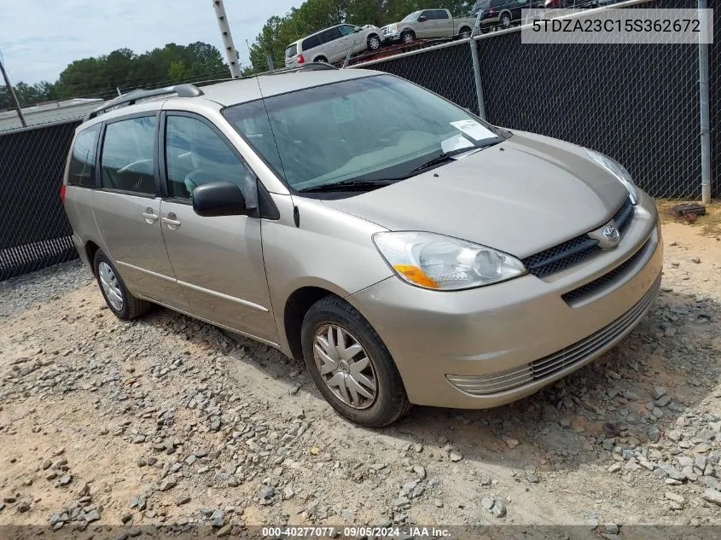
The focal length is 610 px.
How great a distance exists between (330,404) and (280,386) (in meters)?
0.59

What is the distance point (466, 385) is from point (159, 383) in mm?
2527

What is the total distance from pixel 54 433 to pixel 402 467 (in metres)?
2.45

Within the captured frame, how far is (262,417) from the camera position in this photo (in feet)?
12.0

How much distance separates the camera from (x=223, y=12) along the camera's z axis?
8984mm

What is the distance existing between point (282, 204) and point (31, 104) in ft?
176

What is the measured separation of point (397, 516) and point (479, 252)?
48.6 inches

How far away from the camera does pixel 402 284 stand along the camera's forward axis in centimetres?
277

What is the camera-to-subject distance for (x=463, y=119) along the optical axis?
414 cm

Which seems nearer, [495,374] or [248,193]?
[495,374]

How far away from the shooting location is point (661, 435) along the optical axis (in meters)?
2.87

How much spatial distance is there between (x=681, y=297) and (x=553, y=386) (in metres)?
1.42

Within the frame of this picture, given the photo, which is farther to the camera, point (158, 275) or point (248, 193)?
point (158, 275)

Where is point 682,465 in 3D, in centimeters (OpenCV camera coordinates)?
(141, 86, 267)

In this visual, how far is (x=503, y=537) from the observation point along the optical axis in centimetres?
248

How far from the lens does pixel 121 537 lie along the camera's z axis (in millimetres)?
2961

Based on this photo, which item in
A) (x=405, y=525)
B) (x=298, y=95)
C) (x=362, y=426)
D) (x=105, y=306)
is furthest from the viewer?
(x=105, y=306)

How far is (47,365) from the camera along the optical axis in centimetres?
513

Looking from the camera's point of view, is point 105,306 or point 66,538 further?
point 105,306

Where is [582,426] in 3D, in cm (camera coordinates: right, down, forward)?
(110, 78, 303)

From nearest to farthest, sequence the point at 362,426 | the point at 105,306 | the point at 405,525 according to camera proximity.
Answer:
the point at 405,525, the point at 362,426, the point at 105,306

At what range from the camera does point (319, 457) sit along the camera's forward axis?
3203 mm

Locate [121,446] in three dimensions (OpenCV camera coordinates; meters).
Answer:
(-1.46, 1.08, 3.71)
